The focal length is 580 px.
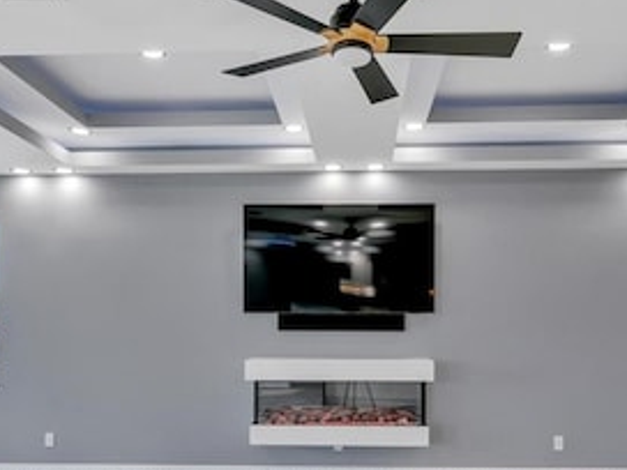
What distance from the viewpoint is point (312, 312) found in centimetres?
508

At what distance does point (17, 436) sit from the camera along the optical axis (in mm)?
5112

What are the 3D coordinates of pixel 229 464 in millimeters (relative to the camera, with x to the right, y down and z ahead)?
(-730, 2037, 4943)

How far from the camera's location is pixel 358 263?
200 inches

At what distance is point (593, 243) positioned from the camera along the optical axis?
4.99 metres

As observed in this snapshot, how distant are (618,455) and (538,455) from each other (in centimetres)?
68

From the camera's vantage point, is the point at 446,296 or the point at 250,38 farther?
the point at 446,296

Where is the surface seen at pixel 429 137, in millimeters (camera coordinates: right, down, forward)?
(922, -725, 4662)

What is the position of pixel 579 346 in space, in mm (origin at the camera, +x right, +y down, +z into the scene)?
(2313, 988, 4859)

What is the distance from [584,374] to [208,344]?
10.8 ft

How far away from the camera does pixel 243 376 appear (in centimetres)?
507

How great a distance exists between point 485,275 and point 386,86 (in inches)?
112

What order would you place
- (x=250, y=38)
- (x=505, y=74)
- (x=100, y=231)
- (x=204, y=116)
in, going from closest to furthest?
1. (x=250, y=38)
2. (x=505, y=74)
3. (x=204, y=116)
4. (x=100, y=231)

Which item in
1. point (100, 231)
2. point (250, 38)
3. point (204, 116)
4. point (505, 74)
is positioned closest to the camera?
point (250, 38)

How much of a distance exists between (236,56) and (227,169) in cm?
160

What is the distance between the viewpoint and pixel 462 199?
17.0 ft

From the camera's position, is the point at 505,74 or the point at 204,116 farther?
the point at 204,116

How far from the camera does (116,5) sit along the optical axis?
254 cm

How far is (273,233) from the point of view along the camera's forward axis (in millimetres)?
5176

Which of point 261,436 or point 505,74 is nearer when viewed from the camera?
point 505,74

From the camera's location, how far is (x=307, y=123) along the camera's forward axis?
156 inches

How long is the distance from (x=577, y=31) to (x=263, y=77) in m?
1.83

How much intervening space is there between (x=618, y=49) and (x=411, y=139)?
162 cm
